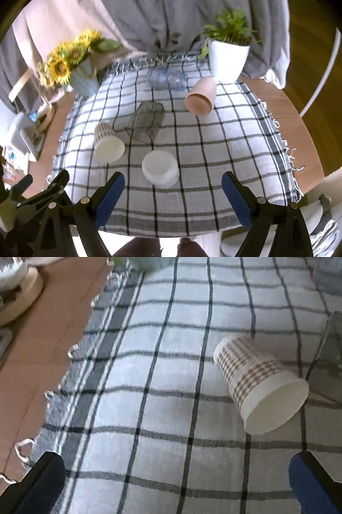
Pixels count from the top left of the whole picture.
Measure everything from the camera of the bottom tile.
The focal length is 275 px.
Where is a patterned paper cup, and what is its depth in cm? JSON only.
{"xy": [258, 386], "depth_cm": 23.4}
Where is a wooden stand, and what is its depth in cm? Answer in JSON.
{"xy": [15, 287], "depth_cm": 48.0}
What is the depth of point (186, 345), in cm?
35.6
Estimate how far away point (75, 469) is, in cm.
28.1
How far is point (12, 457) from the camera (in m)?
0.30
